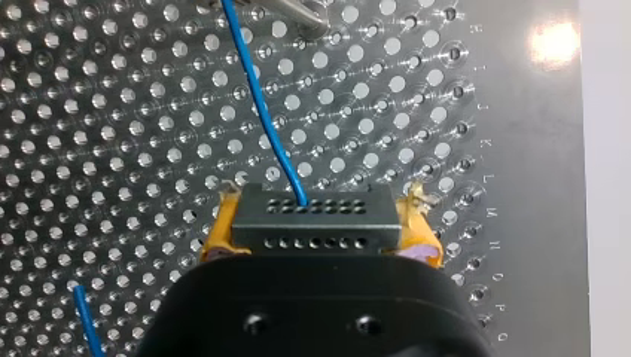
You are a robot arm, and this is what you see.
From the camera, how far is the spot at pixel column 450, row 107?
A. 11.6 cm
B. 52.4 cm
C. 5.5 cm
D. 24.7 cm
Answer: D.
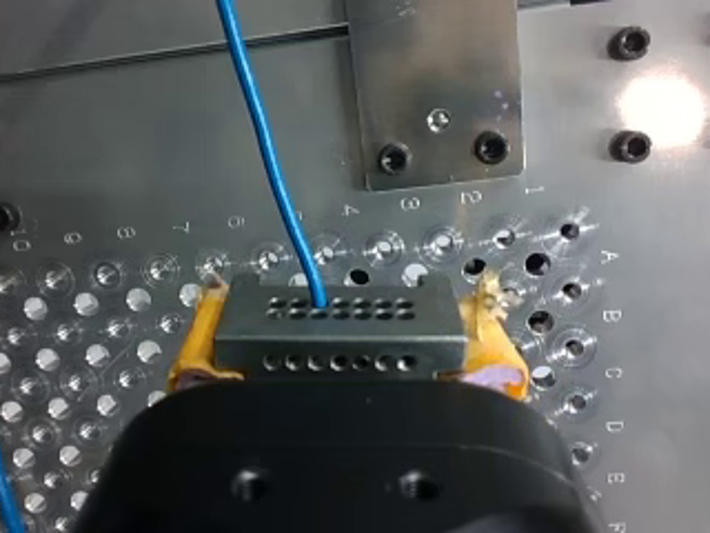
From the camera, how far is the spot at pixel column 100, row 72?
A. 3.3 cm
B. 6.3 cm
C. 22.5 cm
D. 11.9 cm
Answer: C.
